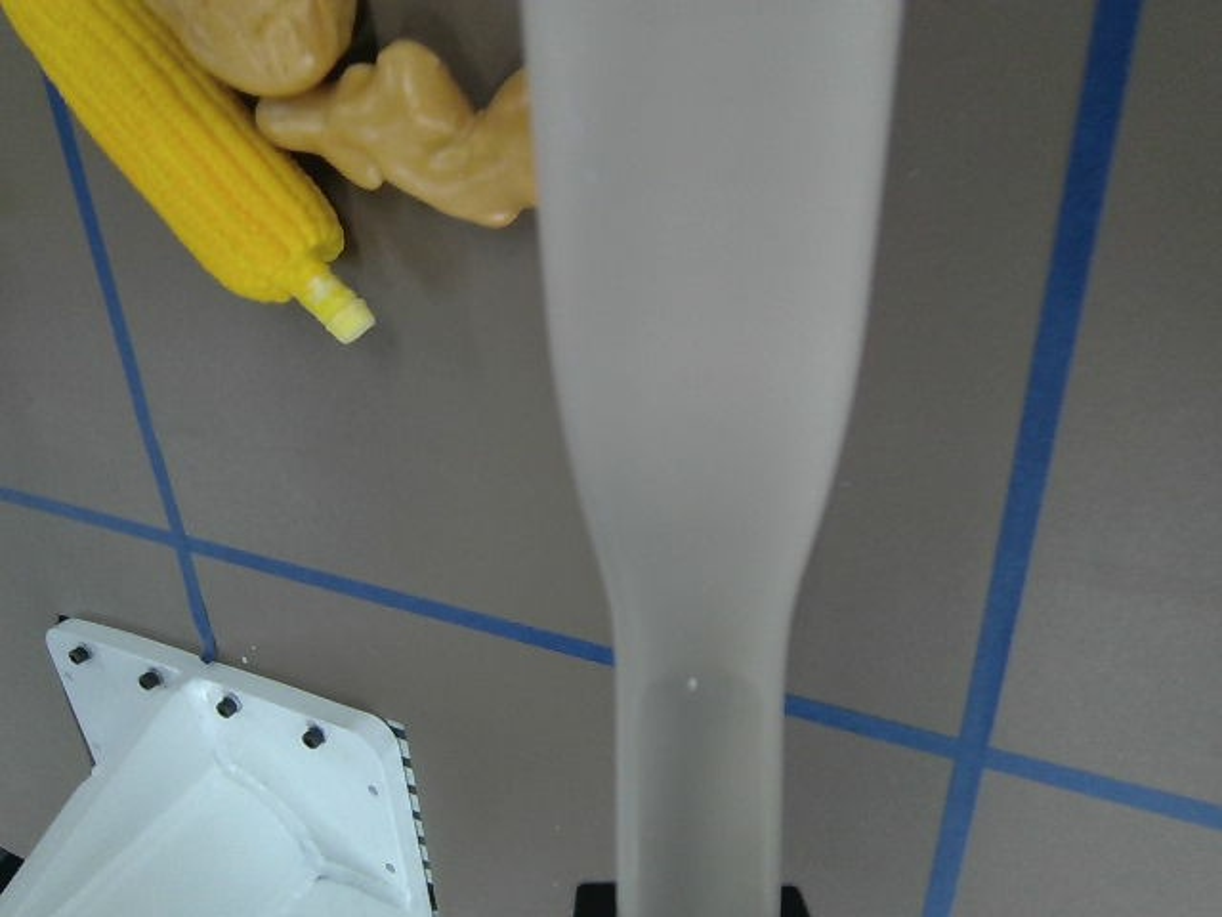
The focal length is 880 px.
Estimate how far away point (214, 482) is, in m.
0.435
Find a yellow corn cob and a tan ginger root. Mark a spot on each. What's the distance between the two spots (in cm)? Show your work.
Yellow corn cob: at (180, 134), depth ≈ 30.2 cm
Tan ginger root: at (396, 123), depth ≈ 27.9 cm
Gap across the image ≈ 8.0 cm
Depth gap = 30.2 - 27.9 = 2.3 cm
Distance = √(gap across the image² + depth gap²) = √(8.0² + 2.3²) = 8.3 cm
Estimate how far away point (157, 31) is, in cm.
29.7
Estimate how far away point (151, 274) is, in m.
0.391
